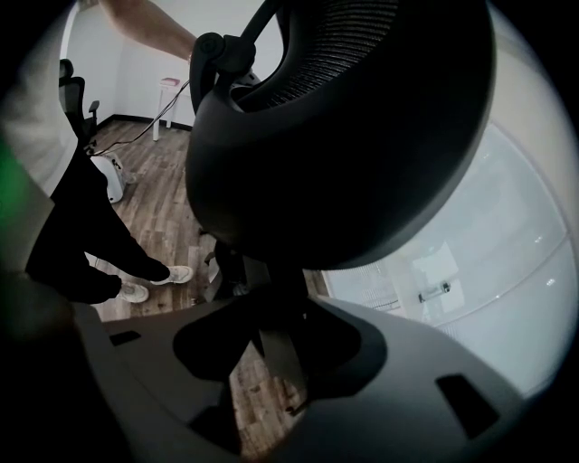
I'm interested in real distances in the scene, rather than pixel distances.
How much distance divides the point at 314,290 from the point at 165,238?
4.937 ft

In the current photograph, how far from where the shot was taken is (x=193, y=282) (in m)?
0.844

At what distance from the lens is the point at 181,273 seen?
735 millimetres

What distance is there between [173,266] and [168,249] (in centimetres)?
14.3

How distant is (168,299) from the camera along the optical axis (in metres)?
0.686

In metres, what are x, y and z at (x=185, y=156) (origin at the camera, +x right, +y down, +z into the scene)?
(-1.269, -0.932, 1.364)

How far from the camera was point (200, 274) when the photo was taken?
90.5 cm

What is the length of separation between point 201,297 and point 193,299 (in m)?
0.061

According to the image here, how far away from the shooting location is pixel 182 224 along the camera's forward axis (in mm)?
1000

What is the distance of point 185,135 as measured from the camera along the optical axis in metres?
1.563

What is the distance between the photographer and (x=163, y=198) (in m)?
0.986

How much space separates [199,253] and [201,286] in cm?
25.9

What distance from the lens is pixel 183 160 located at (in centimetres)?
132.4

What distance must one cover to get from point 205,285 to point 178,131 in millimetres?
2322

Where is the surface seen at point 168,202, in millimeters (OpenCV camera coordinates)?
(-1066, -262, 1006)

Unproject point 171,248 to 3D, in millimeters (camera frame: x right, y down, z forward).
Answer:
(-872, 132, 859)

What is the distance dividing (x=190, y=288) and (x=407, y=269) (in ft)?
5.539

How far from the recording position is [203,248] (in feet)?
3.342

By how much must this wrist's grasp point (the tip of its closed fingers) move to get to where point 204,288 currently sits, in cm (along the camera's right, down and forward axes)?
(-58.5, 37.2, 76.5)
